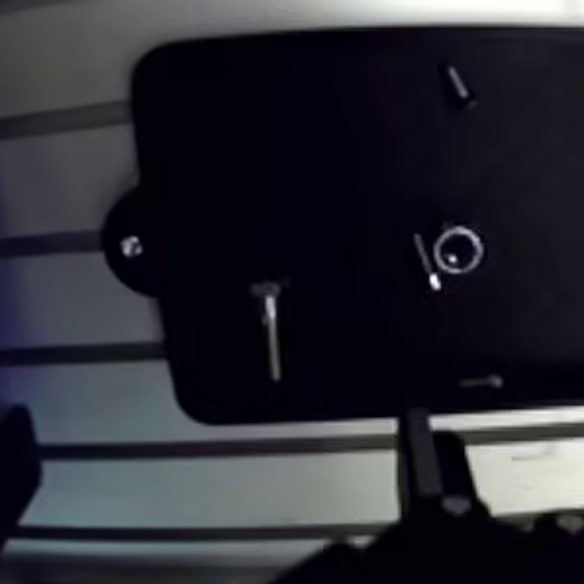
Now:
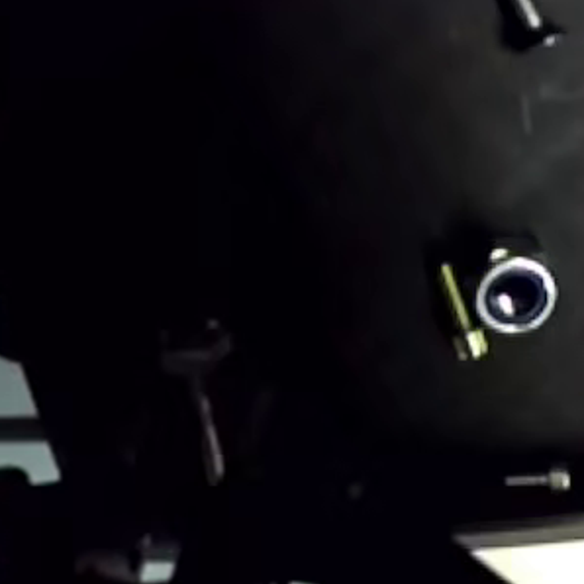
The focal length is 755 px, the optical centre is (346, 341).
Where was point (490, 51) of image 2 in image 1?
[439, 110]
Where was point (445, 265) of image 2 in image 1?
[416, 234]
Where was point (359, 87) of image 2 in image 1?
[367, 131]
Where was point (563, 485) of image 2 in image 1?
[497, 384]
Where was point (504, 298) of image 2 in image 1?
[453, 256]
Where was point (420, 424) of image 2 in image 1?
[403, 341]
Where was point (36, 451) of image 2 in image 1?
[146, 368]
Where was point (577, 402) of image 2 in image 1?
[503, 327]
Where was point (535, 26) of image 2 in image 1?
[464, 96]
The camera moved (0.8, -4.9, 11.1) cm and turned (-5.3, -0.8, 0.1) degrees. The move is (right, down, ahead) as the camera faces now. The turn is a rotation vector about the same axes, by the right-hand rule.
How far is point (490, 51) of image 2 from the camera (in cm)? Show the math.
Same point in image 1: (439, 110)
Lens distortion: too large to triangulate
Estimated depth ≈ 14.1 cm
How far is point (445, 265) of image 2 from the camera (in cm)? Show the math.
Same point in image 1: (416, 234)
Lens distortion: small
With the camera's turn undone = (416, 234) rotated by (5.3, 0.8, -0.1) degrees = (428, 161)
Disparity in y = 161 - 265 = -104 px
Pixels from centre = 161 - 341 = -180 px
Depth = (focal length × move down - pixels from centre × move ahead) / disparity = (755 × (-4.9) - (-180) × 11.1) / (-104) = (-3699.5 - (-1998)) / (-104) = -1701.5 / (-104) = 16.4 cm
